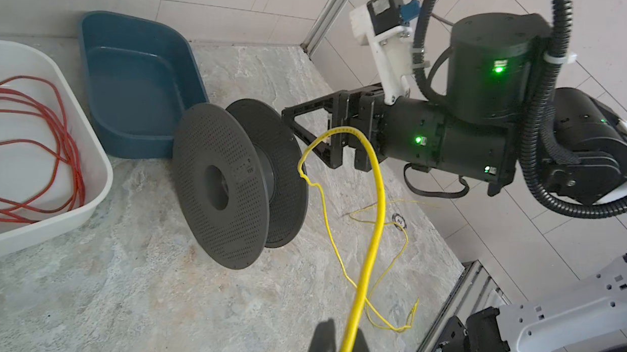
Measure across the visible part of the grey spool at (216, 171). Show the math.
Physical size ≈ 19.4 cm
Endpoints: (196, 105), (246, 266)
Size in pixels = √((246 − 196)² + (266 − 105)²) = 169 px
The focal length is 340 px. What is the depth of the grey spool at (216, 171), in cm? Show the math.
Depth = focal length × physical size ÷ size in pixels = 340 × 19.4 ÷ 169 = 39.0 cm
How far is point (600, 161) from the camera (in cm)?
24.2
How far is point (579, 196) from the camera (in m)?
0.26
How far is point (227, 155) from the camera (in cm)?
39.4
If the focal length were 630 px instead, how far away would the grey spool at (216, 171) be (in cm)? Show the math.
Depth = focal length × physical size ÷ size in pixels = 630 × 19.4 ÷ 169 = 72.3 cm
